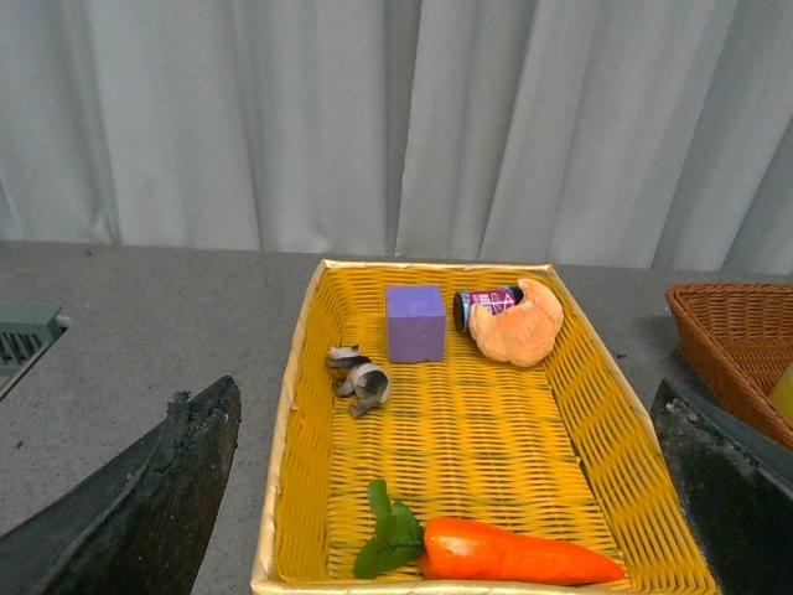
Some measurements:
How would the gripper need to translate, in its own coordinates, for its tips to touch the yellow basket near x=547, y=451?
Right: 4.8 inches, down: 10.3 inches, forward: 9.1 inches.
